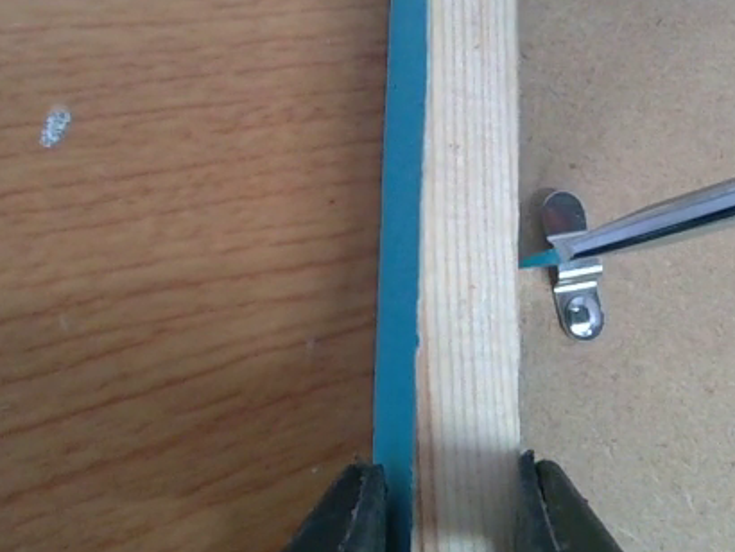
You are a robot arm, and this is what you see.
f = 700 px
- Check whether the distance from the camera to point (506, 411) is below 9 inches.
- Yes
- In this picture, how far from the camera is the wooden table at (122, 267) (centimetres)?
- About 10.0 centimetres
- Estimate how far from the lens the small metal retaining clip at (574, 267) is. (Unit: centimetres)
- About 10.8 centimetres
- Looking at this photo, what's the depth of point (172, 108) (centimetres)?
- About 10.5 centimetres
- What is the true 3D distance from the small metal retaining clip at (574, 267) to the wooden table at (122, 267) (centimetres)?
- About 6.6 centimetres
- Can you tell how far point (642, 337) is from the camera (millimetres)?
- About 110 millimetres
